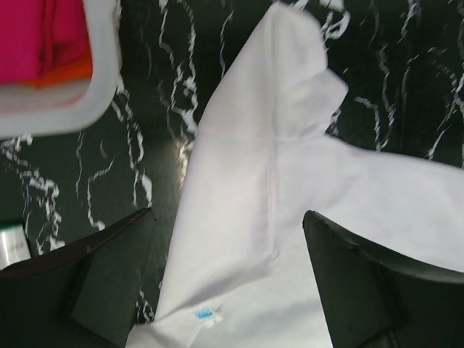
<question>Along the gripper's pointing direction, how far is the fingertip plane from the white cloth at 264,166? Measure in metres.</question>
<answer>0.092</answer>
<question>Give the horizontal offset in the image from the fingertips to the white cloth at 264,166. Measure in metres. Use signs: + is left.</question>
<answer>-0.030</answer>
